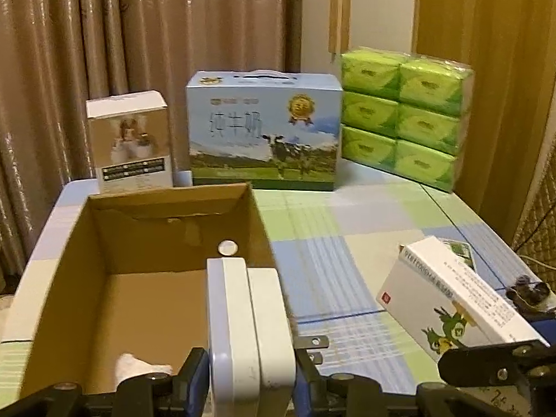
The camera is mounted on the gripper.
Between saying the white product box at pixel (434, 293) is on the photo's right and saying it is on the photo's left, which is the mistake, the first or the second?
the second

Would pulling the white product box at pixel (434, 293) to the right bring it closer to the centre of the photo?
no

